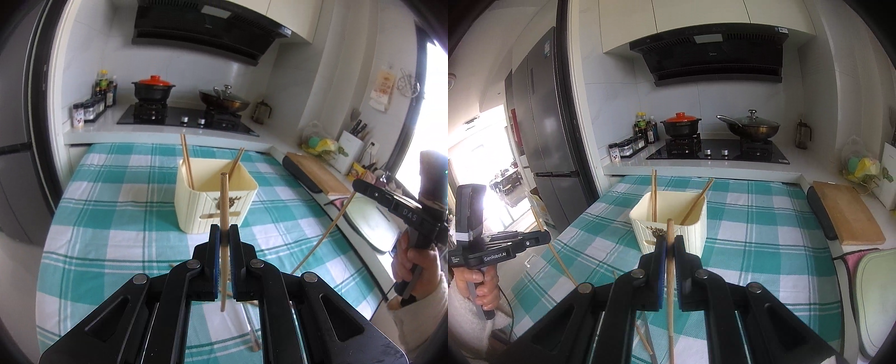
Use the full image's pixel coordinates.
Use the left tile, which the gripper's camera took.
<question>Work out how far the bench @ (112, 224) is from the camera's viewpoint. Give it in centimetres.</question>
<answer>About 33 cm.</answer>
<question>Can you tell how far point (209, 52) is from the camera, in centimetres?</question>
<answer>About 88 cm.</answer>
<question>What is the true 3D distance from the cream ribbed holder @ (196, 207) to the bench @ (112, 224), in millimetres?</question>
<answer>About 205 mm.</answer>
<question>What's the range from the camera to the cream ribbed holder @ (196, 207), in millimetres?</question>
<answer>About 331 mm.</answer>
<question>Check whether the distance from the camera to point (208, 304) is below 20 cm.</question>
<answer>No.</answer>
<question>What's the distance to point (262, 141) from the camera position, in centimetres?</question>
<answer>About 90 cm.</answer>
